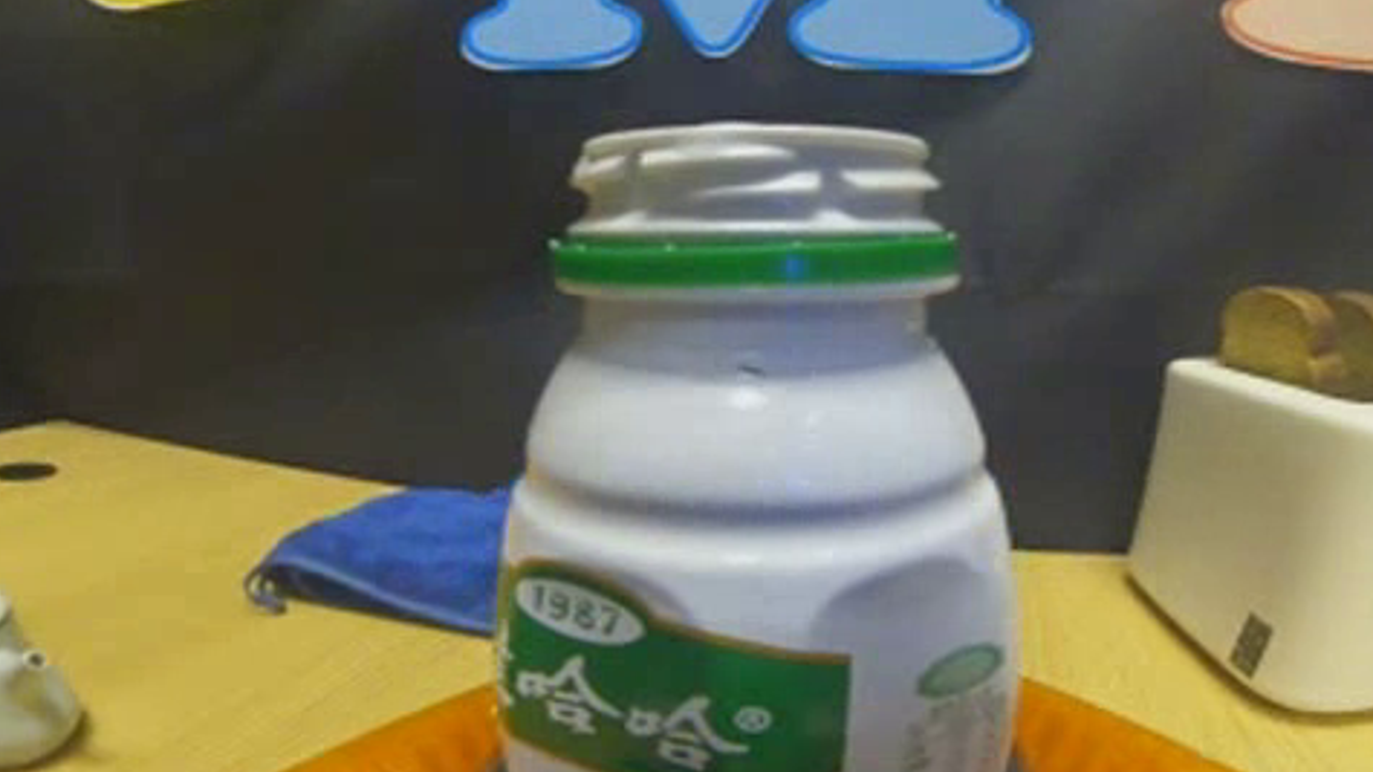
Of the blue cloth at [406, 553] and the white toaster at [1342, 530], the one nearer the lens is the white toaster.
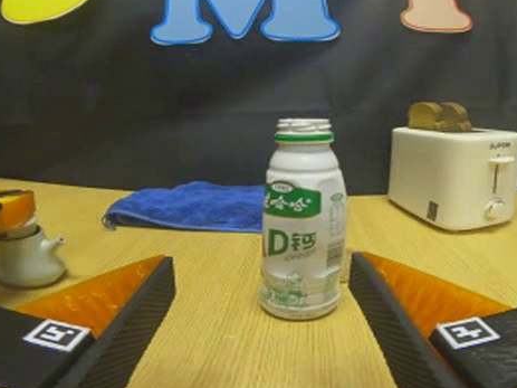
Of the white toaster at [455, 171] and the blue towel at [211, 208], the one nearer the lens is the white toaster.
